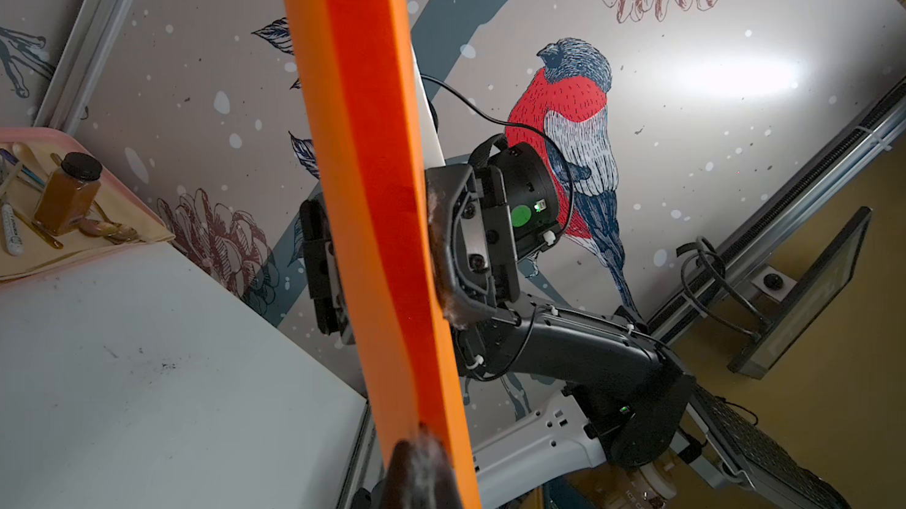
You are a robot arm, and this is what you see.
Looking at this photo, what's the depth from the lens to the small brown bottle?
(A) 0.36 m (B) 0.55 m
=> B
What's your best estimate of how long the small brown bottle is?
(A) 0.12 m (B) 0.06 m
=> A
